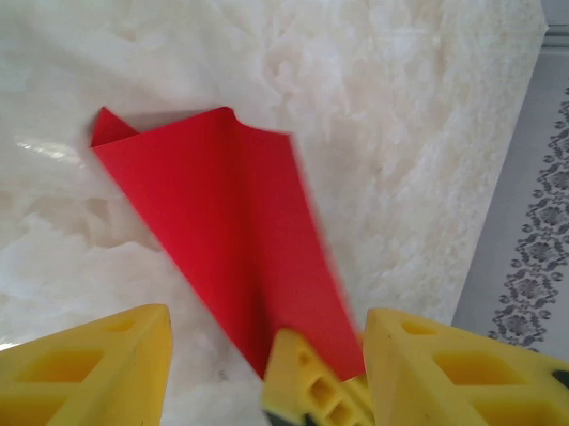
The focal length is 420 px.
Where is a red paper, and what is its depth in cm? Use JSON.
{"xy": [214, 185], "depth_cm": 20.4}
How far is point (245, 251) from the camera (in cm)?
22.3
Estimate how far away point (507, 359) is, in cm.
6.8
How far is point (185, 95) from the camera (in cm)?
19.0
